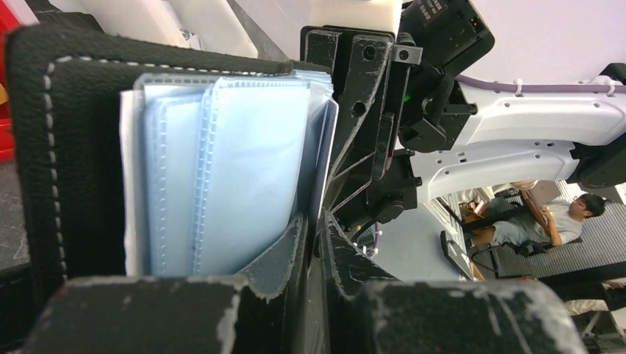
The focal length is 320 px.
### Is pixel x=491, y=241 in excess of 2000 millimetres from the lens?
yes

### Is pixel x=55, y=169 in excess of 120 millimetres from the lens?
no

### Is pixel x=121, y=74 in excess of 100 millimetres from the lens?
no

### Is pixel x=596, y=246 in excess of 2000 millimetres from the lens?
yes

